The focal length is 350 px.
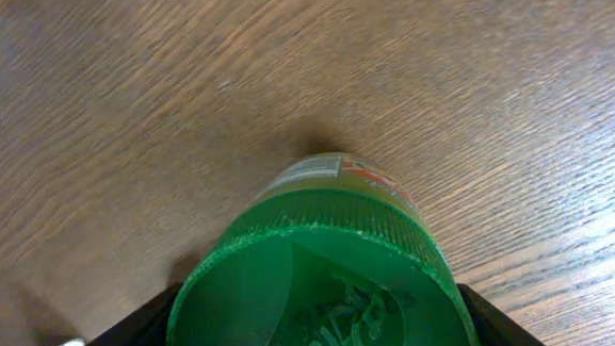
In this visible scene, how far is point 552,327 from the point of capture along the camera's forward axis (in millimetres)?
160

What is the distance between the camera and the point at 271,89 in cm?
16.6

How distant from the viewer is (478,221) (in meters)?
0.16

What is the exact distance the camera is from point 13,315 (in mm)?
236

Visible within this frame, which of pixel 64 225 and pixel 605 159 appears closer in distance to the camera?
pixel 605 159

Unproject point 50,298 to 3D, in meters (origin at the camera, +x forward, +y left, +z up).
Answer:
(0.226, 0.168, -0.082)

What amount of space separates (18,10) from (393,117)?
0.20 meters

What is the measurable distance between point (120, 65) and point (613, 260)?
0.25m

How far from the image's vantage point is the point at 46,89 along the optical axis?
0.19 meters

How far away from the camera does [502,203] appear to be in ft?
0.51

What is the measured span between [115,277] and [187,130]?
0.11m

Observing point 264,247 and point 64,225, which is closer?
point 264,247

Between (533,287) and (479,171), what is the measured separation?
6.2cm

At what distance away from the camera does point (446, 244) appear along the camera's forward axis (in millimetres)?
163

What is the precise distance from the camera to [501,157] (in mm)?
150

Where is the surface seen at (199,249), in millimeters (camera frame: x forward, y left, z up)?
(193, 60, -43)

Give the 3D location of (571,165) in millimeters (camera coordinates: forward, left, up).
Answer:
(145, -113, 3)

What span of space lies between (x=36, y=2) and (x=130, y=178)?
10.2 cm

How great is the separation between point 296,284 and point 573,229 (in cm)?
13.3

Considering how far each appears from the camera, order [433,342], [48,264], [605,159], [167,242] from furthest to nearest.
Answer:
[48,264] → [167,242] → [605,159] → [433,342]

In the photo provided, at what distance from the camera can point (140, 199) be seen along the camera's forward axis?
0.20 m

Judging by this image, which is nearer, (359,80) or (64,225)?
(359,80)

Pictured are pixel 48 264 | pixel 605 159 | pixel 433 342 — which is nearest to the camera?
pixel 433 342
